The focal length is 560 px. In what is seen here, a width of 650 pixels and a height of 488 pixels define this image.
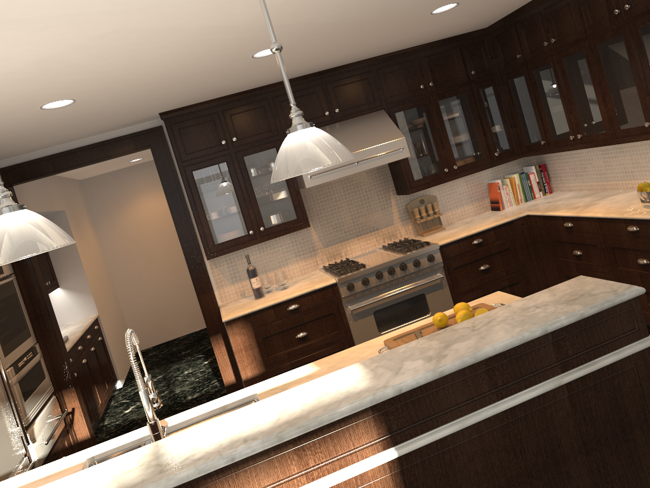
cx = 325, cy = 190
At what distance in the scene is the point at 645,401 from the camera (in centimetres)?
198

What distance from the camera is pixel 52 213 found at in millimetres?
6385

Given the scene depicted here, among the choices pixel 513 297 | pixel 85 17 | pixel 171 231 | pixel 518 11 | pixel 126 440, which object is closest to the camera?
pixel 85 17

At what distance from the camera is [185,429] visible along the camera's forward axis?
2.51 metres

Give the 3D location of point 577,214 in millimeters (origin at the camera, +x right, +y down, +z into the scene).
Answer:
(1914, 177, 4241)

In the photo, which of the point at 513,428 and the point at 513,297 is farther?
the point at 513,297

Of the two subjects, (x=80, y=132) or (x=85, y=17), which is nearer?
(x=85, y=17)

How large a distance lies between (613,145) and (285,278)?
288 centimetres

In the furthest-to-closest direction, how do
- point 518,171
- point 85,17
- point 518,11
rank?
point 518,171 → point 518,11 → point 85,17

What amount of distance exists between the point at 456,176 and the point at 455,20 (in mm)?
1414

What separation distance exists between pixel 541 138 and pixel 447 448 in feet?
12.2

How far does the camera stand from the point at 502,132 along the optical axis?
5218 mm

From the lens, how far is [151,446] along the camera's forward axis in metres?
1.85

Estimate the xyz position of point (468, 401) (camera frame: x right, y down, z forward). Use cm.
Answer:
(47, 68, 182)

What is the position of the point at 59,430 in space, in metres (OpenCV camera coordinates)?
(-2.00, 1.81, 4.23)

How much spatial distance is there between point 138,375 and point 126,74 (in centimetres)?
170

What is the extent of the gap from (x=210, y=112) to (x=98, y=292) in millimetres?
3477

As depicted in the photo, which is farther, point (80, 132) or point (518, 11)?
point (518, 11)

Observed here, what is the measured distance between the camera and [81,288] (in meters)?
6.49

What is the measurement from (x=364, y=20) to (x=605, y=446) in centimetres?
255

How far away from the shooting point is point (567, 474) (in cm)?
191

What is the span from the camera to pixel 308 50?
3.83 meters

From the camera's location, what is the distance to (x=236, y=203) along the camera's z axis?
465 cm
